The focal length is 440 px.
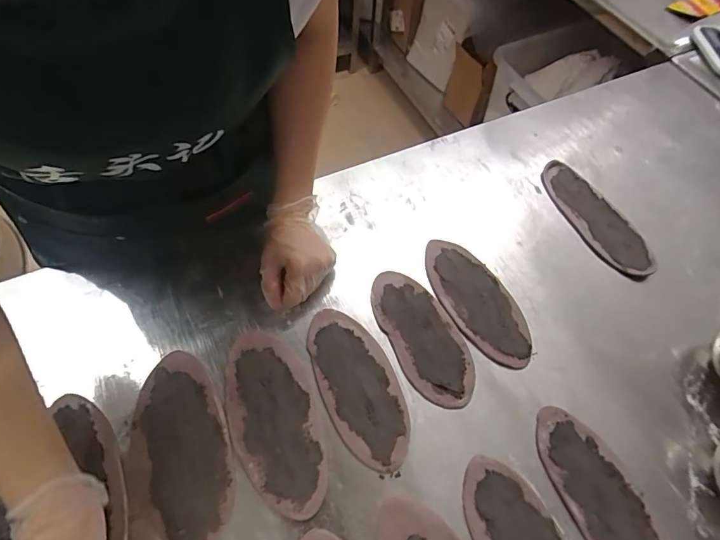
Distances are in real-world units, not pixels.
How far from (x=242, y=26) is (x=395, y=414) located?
0.39 meters

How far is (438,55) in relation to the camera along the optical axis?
1667mm

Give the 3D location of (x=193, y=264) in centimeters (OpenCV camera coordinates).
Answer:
(-21.6, -0.7, 56.9)

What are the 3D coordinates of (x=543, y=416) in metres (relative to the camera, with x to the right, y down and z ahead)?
(0.207, 0.165, 0.489)

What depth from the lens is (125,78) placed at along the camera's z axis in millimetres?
265

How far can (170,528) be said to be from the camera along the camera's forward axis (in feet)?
1.35

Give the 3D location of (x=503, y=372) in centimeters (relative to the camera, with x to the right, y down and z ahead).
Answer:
(16.9, 12.1, 51.2)

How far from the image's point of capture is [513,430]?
1.584 ft

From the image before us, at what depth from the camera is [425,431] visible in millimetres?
480

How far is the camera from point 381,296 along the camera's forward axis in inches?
21.71

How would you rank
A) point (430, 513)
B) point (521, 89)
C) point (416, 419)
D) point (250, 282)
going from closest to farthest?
1. point (430, 513)
2. point (416, 419)
3. point (250, 282)
4. point (521, 89)

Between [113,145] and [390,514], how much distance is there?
16.11 inches

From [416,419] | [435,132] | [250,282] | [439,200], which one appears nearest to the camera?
[416,419]

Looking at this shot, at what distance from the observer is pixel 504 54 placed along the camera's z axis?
1384mm

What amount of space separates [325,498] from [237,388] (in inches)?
5.89

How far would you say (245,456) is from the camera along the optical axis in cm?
45.2

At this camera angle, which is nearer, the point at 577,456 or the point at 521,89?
the point at 577,456

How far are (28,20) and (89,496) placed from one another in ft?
1.14

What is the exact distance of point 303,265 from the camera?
50.9 centimetres

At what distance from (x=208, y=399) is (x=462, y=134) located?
0.54 m

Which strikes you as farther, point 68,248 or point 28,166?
point 68,248

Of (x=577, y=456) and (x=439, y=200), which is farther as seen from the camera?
(x=439, y=200)

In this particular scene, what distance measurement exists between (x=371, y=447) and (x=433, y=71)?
160.7 centimetres
